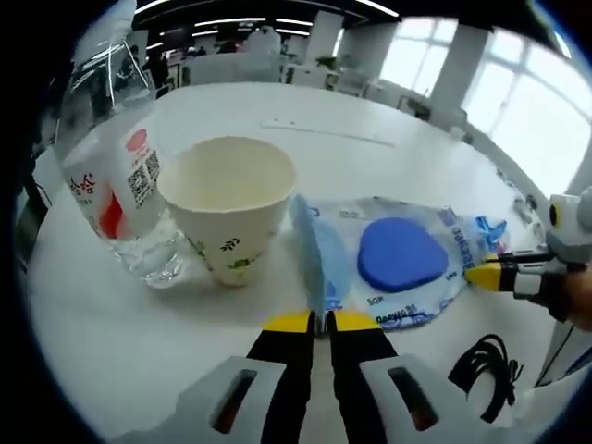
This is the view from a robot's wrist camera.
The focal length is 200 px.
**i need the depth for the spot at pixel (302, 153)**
About 27.0cm

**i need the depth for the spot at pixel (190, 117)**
About 31.0cm

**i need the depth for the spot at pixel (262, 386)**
About 4.6cm

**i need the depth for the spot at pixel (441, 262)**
About 17.2cm

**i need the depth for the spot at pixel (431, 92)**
About 207.0cm

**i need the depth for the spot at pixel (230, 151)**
About 10.6cm

